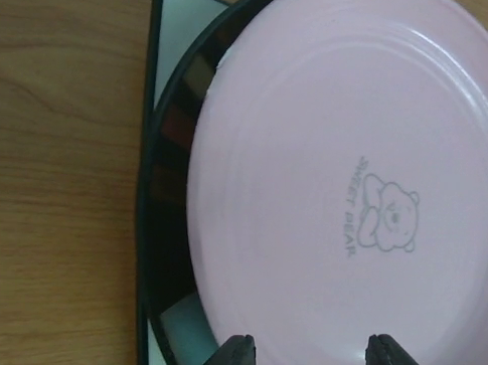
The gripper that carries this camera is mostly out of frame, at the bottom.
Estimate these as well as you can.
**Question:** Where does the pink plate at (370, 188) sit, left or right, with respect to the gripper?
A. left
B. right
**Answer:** B. right

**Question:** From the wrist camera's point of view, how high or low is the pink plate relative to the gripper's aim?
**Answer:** Up: 0.5 cm.

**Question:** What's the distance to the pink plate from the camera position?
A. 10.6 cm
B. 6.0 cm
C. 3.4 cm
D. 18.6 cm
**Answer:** D. 18.6 cm

